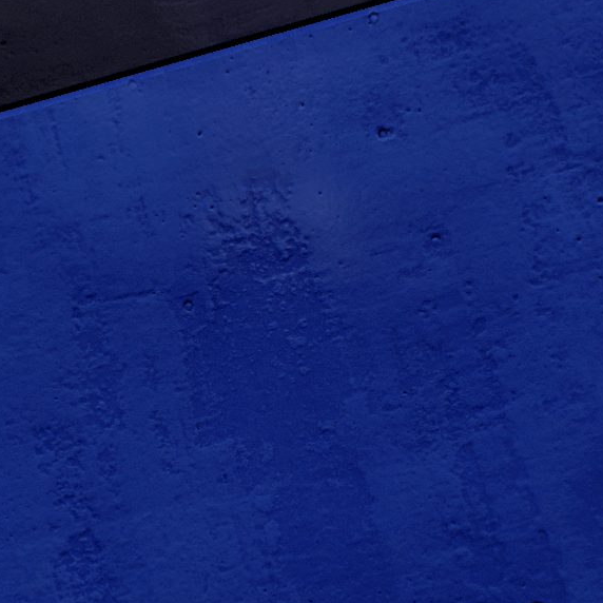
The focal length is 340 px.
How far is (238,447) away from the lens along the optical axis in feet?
4.58

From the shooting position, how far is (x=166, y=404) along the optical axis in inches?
55.1

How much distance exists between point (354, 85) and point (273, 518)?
5.91ft

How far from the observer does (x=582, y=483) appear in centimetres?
138

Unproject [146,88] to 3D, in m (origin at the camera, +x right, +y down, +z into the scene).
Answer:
(-0.65, -0.90, 1.38)

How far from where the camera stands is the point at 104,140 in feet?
4.55

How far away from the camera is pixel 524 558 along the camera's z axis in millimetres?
1387

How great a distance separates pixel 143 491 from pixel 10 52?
1935mm

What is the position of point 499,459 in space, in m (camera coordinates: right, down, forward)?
(0.79, 0.63, 1.38)

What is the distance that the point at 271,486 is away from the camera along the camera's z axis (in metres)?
1.40

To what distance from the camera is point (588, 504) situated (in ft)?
4.53

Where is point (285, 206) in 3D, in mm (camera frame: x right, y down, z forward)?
(-69, -396, 1380)

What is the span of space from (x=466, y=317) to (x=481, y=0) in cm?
130

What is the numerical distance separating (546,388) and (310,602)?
4.21ft

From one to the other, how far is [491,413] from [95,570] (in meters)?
1.74

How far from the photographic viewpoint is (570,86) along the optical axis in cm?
136

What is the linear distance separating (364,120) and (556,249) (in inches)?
36.8

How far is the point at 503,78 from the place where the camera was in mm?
1361
